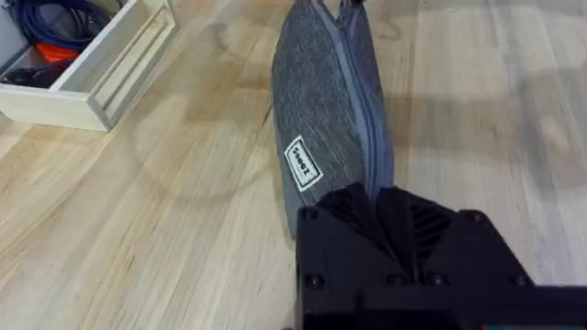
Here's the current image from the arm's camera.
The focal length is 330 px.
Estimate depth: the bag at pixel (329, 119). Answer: 21.8 cm
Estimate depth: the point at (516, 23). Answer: 40.0 cm
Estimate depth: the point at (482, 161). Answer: 28.4 cm
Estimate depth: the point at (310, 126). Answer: 23.1 cm
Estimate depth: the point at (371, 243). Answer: 12.0 cm
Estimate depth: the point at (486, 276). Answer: 10.2 cm
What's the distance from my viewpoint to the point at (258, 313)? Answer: 22.1 cm
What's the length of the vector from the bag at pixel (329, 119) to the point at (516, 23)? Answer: 33.7 cm
